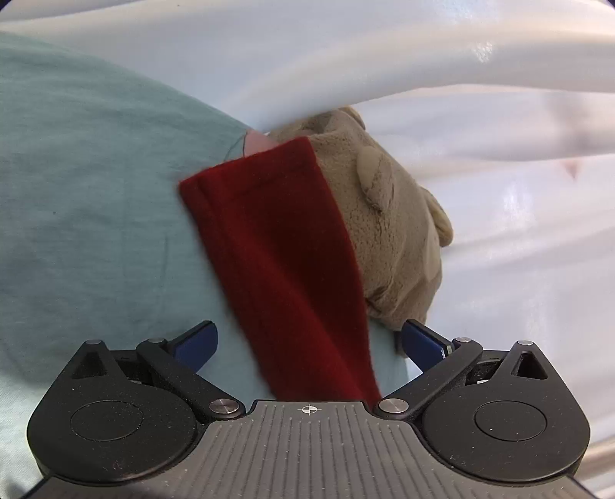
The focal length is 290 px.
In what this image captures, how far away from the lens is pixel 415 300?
12.38 inches

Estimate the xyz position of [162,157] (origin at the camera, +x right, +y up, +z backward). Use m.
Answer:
(-0.090, 0.061, -0.156)

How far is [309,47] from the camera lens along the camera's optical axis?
0.704 feet

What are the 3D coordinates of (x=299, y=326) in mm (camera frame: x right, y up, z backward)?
(-5, -41, -163)

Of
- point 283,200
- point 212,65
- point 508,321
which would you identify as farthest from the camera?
point 508,321

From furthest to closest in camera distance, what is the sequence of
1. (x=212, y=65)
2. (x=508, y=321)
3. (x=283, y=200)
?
(x=508, y=321)
(x=212, y=65)
(x=283, y=200)

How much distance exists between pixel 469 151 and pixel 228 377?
43.1 cm

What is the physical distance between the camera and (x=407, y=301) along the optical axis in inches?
12.27

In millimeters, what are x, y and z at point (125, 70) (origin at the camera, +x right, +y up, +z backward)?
(-122, 124, -134)

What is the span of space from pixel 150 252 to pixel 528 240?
47.7cm

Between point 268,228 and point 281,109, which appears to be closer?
point 268,228

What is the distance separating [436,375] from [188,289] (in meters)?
0.132

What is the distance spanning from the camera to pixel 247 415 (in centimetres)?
5.8

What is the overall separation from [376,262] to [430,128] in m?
0.265

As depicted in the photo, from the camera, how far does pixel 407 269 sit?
10.62 inches

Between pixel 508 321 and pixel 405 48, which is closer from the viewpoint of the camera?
pixel 405 48

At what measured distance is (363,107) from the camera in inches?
14.87

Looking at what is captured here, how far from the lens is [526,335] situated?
1.114ft

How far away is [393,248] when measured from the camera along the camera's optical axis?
0.239 m

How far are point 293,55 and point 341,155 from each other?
11.5 centimetres

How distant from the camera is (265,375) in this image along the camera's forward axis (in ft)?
0.544

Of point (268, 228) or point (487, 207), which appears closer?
point (268, 228)

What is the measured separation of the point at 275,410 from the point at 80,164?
5.69 inches
